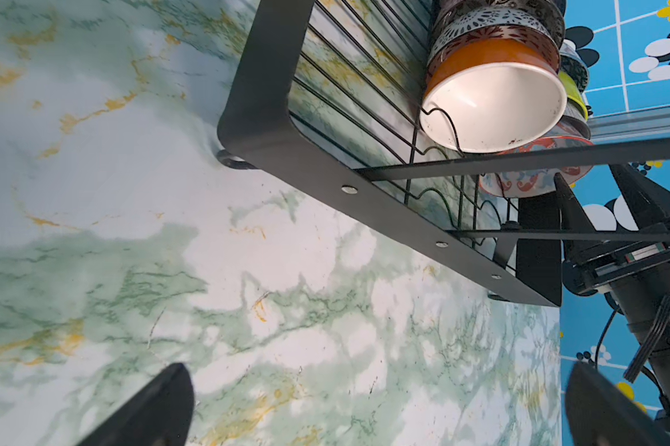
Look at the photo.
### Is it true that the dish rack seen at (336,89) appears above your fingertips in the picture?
yes

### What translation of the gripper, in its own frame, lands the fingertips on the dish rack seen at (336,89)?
2.5 centimetres left / 0.9 centimetres up / 21.0 centimetres forward

